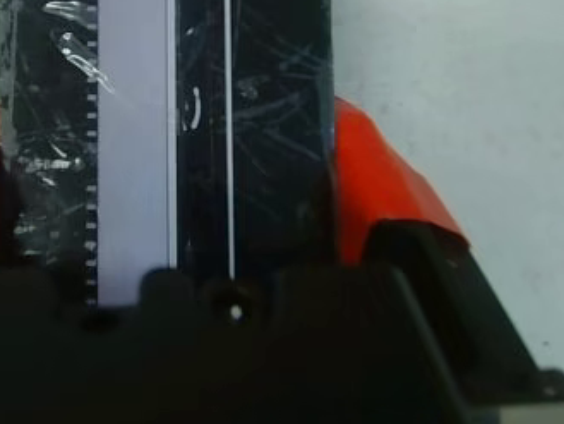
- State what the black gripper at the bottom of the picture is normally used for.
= It is used to grasp and hold objects.
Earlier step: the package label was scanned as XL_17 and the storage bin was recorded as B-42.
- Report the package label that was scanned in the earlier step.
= XL_17
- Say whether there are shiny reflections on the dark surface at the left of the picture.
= Yes, there are shiny reflections on the dark surface at the left.
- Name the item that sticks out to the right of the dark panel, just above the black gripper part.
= A bright orange-red flap or sheet
- depth from camera for the point located at [165, 52]
Use cm. Digits only.
= 8.6
- the surface at [299, 72] or the surface at [460, 42] nearer to camera
= surface at [299, 72]
- Camera-wise, the surface at [492, 199] or the surface at [18, 122], which is closer?
= surface at [18, 122]
- Work out how far the surface at [78, 48] is from the camera's viewpoint. Use cm. Digits only.
= 8.3
